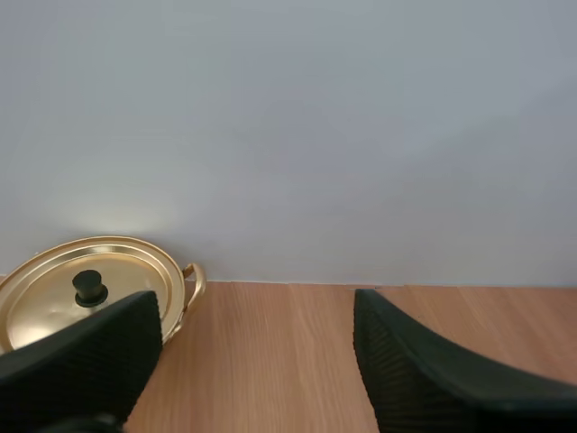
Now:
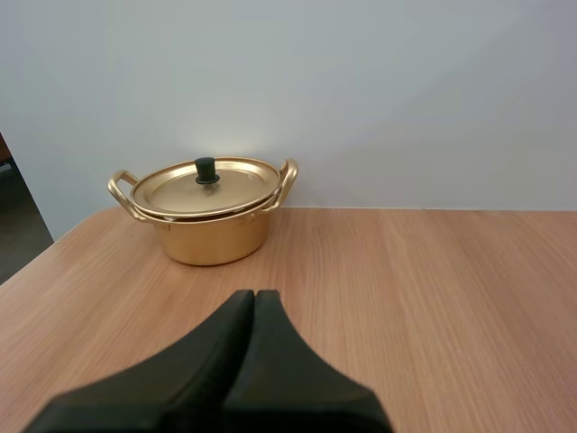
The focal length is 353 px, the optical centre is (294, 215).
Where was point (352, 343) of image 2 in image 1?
out of view
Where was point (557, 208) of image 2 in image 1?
[443, 284]
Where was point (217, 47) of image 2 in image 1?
[101, 123]
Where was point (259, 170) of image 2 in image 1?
[158, 265]
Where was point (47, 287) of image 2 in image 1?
out of view
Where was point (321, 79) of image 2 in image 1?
[237, 172]
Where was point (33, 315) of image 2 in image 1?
out of view
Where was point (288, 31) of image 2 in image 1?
[199, 119]
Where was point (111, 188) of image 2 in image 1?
out of view
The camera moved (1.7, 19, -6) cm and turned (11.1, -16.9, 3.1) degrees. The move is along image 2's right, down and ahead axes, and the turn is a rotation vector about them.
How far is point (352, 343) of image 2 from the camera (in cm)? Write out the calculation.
Same point in image 1: out of view, so can't triangulate
Estimated depth ≈ 28.8 cm
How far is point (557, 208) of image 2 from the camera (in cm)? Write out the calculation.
Same point in image 1: (443, 284)
Lens distortion: small
With the camera's turn undone = (443, 284) rotated by (-11.1, 16.9, -3.1) degrees = (612, 368)
Parallax in y = 368 - 208 = 160 px
Pixels from centre = 368 - 215 = 153 px
Depth = (focal length × move down - pixels from centre × move ahead) / parallax = (353 × 19 - 153 × (-6)) / 160 = (6707 - (-918)) / 160 = 7625 / 160 = 47.7 cm
